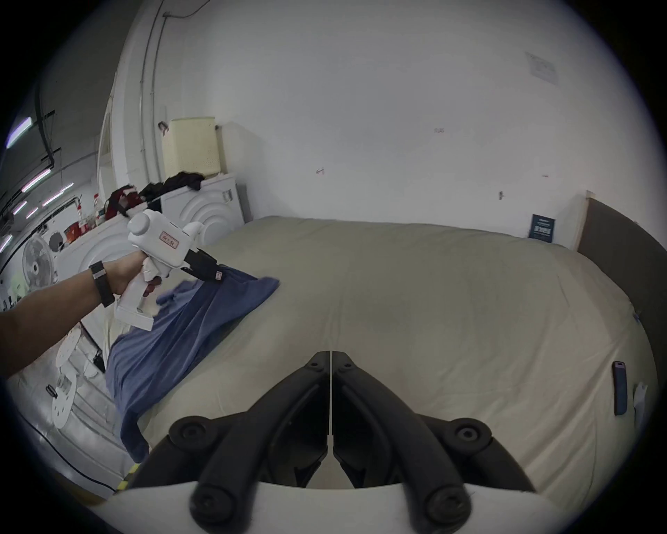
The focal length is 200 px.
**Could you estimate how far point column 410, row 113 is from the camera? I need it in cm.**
70.5 centimetres from the camera.

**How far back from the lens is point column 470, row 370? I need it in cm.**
Depth: 24.9 centimetres.

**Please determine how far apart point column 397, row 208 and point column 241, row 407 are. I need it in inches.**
I'd say 40.5 inches.

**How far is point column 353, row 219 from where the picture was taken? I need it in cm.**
Estimated at 110.9 centimetres.

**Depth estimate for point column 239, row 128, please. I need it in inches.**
Close to 42.3 inches.

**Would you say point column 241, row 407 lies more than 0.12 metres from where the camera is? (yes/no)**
yes

